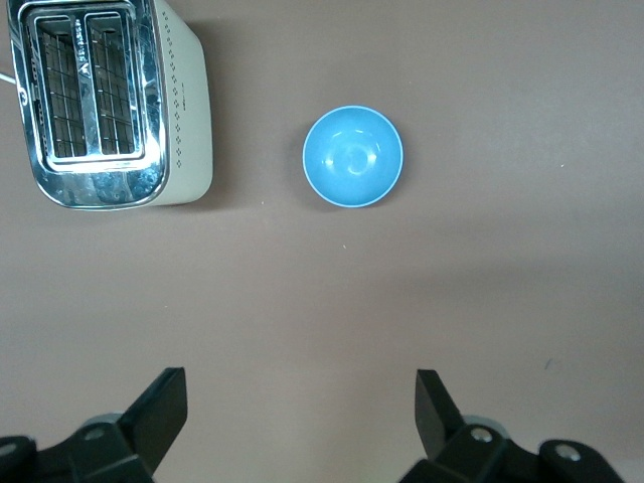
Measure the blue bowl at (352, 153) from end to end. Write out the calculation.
Physical size ≈ 13.8 cm
Edge pixels: (353, 106), (353, 206)
Apparent size = 206 - 106 = 100 px
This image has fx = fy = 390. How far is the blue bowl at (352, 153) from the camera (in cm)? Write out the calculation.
Distance from the camera = focal length * physical size / apparent size = 390 * 13.8 / 100 = 53.8 cm
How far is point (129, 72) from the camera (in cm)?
40.4
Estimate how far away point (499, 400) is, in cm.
61.3
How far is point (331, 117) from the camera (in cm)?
54.1
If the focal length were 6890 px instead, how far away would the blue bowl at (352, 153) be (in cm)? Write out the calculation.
Distance from the camera = focal length * physical size / apparent size = 6890 * 13.8 / 100 = 950.8 cm
